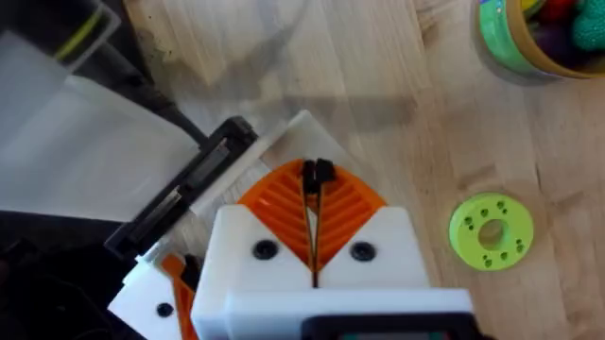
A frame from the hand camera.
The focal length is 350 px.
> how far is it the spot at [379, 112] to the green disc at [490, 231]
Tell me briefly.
Somewhere around 18.8 centimetres.
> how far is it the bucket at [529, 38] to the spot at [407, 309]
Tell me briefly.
Somewhere around 26.9 centimetres.
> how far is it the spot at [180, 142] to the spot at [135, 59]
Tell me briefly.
Somewhere around 24.9 centimetres.
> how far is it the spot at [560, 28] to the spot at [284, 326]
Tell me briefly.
Somewhere around 36.8 centimetres.
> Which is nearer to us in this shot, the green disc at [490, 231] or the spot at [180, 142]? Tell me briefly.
The nearer one is the spot at [180, 142].
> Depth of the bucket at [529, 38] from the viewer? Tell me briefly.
I'd estimate 27.5 centimetres.
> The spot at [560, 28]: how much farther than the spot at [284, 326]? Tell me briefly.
Around 21.8 centimetres, I think.
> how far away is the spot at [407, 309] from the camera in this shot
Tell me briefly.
10.1 centimetres or so.
